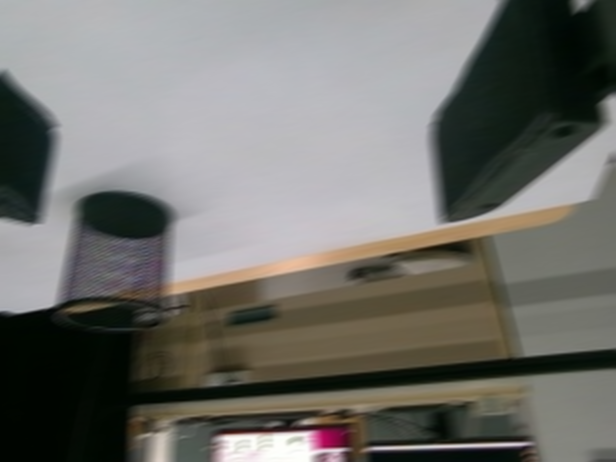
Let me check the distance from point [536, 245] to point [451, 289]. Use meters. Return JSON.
{"value_m": 0.30}
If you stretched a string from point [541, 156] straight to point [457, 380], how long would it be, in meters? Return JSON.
{"value_m": 1.12}
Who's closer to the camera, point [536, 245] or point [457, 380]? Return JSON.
{"value": "point [457, 380]"}
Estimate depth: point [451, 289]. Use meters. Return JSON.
{"value_m": 1.45}
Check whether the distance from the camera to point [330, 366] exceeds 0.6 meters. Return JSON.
{"value": true}
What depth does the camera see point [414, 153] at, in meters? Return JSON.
{"value_m": 0.32}
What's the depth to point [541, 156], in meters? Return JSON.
{"value_m": 0.07}
